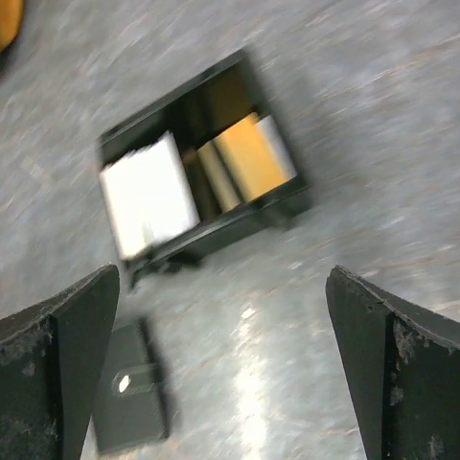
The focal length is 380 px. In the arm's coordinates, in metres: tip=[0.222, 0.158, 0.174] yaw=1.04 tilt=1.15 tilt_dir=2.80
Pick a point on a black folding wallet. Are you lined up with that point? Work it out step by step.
Black folding wallet: pixel (128, 416)
Where the gripper would land if lowered vertically: (303, 294)
Error right in the image ≈ -0.151 m
Error up in the image ≈ -0.099 m
Image right, in the arm's axes = (cos(yaw), sin(yaw)) = (cos(1.04), sin(1.04)) = (0.506, 0.862)
Image up, in the arm's axes = (-sin(yaw), cos(yaw)) = (-0.862, 0.506)
Move = error right × image right + error up × image up = -0.151 × (0.506, 0.862) + (-0.099) × (-0.862, 0.506) = (0.009, -0.180) m
Target = tip + move = (0.222, 0.158) + (0.009, -0.180) = (0.231, -0.022) m
Distance to move = √(0.009² + (-0.180)²) = 0.180 m
Lined up (within 0.02 m)? 0.180 ≥ 0.02, so no
